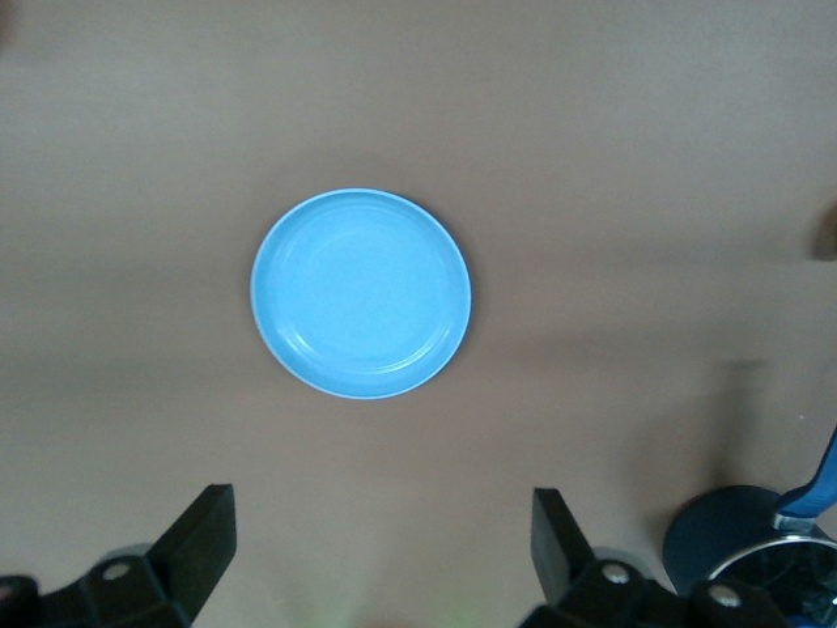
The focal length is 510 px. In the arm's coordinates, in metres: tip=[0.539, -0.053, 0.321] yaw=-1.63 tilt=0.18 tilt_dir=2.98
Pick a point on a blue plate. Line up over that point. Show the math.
Blue plate: at (361, 287)
Where the gripper would land: (412, 281)
Gap right in the picture ~ -0.047 m
Gap up in the picture ~ -0.006 m
Picture right, in the arm's axes = (cos(yaw), sin(yaw)) = (cos(-1.63), sin(-1.63)) = (-0.059, -0.998)
Picture up, in the arm's axes = (-sin(yaw), cos(yaw)) = (0.998, -0.059)
Move = gap right * picture right + gap up * picture up = -0.047 * (-0.059, -0.998) + (-0.006) * (0.998, -0.059) = (-0.003, 0.047) m
Goal = tip + move = (0.539, -0.053) + (-0.003, 0.047) = (0.536, -0.006) m
Length of the move = sqrt((-0.003)**2 + 0.047**2) = 0.047 m
Lined up before moving (within 0.02 m)? 0.047 >= 0.02, so no
